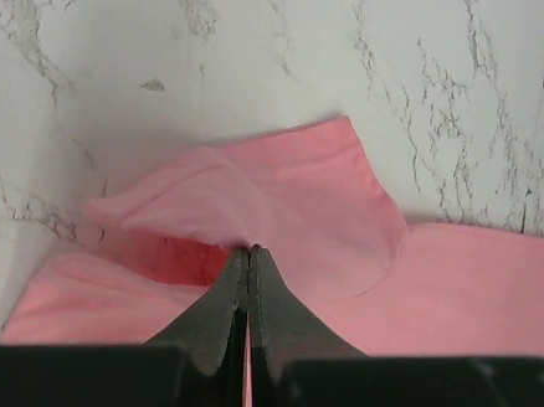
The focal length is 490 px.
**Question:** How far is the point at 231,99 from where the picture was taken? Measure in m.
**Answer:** 0.256 metres

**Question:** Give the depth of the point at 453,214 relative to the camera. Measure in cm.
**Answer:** 34.1 centimetres

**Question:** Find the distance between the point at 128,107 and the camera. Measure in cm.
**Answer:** 23.1 centimetres

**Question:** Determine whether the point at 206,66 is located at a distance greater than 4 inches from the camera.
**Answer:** yes

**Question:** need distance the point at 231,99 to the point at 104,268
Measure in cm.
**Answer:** 10.7 centimetres

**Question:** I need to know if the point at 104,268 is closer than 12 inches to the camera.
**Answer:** yes

